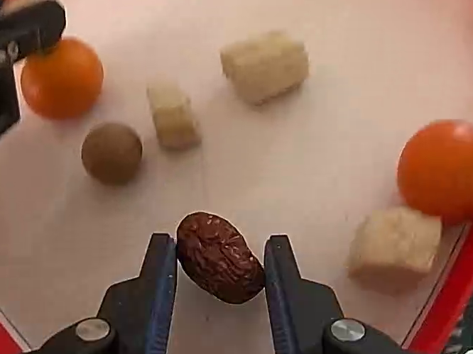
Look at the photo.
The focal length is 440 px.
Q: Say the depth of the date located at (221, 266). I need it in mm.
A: 111
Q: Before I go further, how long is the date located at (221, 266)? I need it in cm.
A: 2.9
